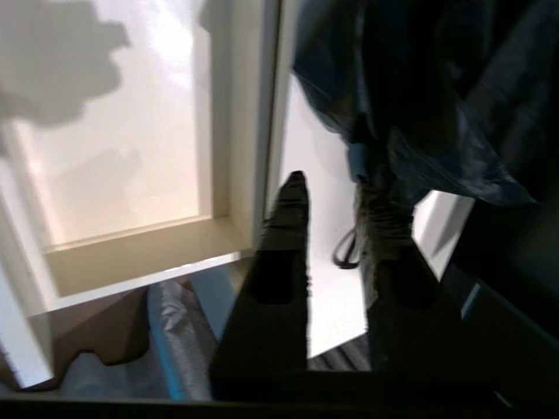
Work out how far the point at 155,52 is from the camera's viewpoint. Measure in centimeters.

~32.3 cm

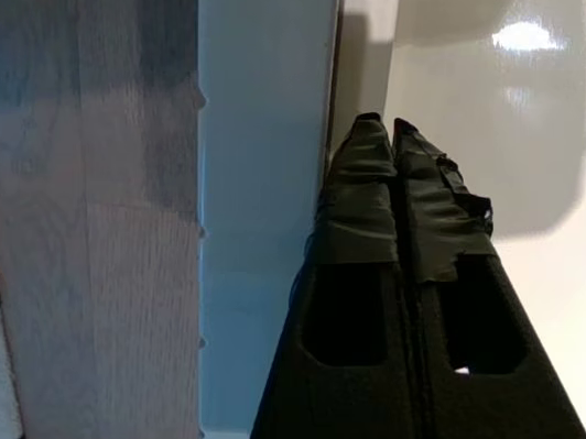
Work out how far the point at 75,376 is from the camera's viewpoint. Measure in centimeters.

~68.8 cm

